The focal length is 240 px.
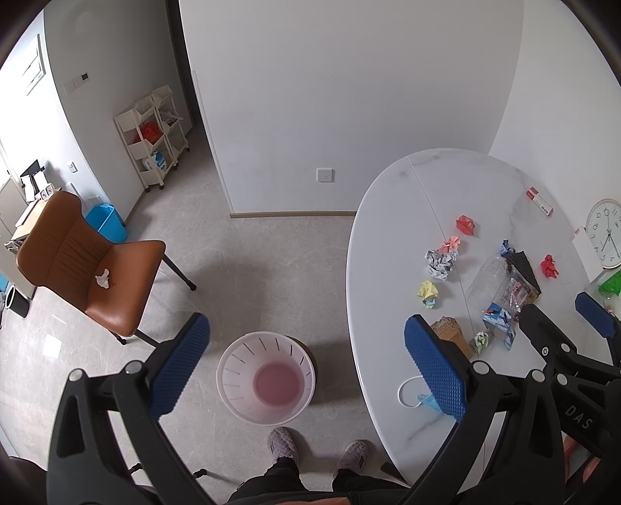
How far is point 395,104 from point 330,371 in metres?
1.309

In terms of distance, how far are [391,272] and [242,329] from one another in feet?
3.024

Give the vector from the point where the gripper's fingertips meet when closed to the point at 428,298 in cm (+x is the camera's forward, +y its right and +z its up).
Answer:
(25.0, 21.8, -4.7)

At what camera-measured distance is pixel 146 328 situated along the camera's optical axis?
1.127m

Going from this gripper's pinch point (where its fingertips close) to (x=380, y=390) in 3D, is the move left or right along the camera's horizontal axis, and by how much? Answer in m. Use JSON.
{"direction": "right", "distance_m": 0.116}

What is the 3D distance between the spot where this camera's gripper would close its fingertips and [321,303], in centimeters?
111.4

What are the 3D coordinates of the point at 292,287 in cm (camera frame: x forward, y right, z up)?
(127.8, -7.6, -18.5)

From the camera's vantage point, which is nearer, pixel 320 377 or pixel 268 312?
pixel 320 377

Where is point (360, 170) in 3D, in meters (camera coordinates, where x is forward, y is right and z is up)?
(1.285, 0.309, 0.471)

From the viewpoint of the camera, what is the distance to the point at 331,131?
43.09 inches

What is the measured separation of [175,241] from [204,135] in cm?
172.4

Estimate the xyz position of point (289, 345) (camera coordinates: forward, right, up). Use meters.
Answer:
(0.619, -0.045, -0.253)

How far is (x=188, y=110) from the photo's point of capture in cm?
244.1

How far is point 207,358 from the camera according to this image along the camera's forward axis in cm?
104.5

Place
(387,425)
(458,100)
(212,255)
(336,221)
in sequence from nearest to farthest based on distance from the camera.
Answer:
1. (387,425)
2. (458,100)
3. (212,255)
4. (336,221)

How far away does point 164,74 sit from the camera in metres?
1.720

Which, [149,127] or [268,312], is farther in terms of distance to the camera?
[149,127]

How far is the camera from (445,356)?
7.5cm

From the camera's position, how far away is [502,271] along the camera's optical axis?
427mm

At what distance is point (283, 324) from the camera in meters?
1.153

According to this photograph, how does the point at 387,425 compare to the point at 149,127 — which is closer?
the point at 387,425

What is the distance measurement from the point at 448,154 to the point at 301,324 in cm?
101.1

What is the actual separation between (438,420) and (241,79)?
131.4 centimetres

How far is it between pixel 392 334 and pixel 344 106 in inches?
40.68

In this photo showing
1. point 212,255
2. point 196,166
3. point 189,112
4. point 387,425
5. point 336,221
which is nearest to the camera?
point 387,425

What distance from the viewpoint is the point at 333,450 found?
77.3 centimetres

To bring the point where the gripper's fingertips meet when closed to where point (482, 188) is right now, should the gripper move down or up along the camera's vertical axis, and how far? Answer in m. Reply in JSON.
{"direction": "up", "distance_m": 0.248}
